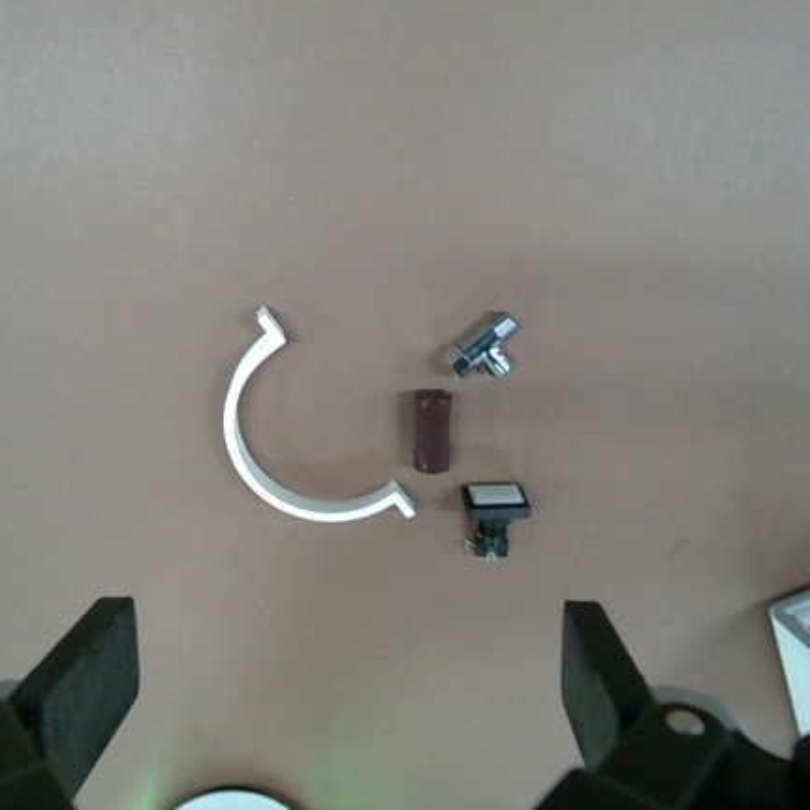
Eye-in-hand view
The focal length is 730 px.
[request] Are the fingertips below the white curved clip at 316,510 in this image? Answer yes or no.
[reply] yes
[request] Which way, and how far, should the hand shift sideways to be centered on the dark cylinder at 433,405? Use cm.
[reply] 3.9 cm to the right
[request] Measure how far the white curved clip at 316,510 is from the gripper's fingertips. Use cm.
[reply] approximately 42.0 cm
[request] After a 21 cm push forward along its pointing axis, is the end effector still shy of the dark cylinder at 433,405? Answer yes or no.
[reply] yes
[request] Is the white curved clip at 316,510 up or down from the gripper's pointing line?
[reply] down
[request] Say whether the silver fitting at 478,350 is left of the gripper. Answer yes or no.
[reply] no
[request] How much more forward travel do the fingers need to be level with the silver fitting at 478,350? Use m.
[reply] approximately 0.395 m
